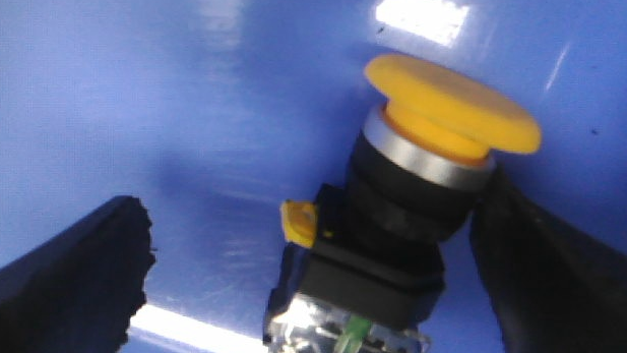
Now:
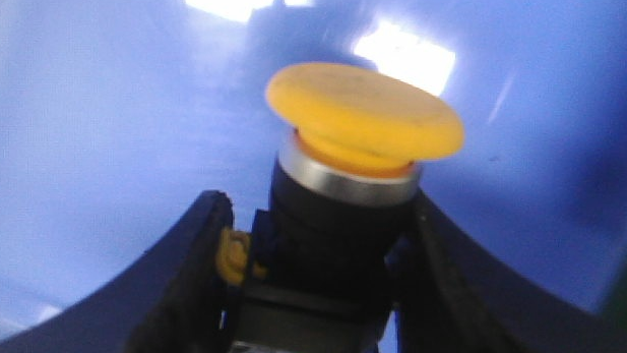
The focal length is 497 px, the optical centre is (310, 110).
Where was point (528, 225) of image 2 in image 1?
[622, 219]
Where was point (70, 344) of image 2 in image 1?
on the gripper
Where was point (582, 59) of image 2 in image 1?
out of view
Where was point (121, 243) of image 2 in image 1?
hidden
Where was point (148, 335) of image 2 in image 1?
on the gripper
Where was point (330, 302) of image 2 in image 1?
moved
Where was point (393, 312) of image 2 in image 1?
on the gripper
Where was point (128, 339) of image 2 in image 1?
on the gripper
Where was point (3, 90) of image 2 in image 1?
out of view
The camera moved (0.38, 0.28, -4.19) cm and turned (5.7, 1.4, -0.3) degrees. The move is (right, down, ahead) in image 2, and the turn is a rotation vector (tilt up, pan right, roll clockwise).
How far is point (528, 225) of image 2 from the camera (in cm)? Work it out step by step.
In image 1: (622, 219)
Lens distortion: small
Without the rotation = (622, 219) rotated by (-5.7, -1.4, 0.3) degrees = (613, 272)
Parallax in x = 613 - 528 = 85 px
Pixels from centre = 613 - 310 = 303 px
Depth = (focal length × move right - pixels from centre × move ahead) / parallax = (497 × 0.38 - 303 × (-4.19)) / 85 = (188.86 - (-1269.57)) / 85 = 1458.43 / 85 = 17.2 cm
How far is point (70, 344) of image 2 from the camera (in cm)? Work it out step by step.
In image 1: it moves with the camera, so can't triangulate
Depth ≈ 6.3 cm
